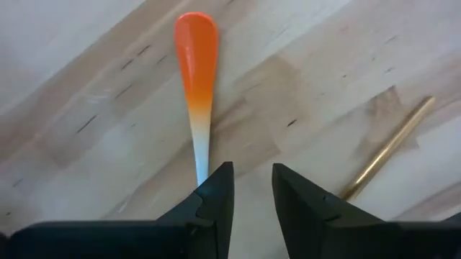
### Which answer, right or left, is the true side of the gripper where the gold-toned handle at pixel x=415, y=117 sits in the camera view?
right

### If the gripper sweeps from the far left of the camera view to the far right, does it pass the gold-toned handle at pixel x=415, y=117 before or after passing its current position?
after

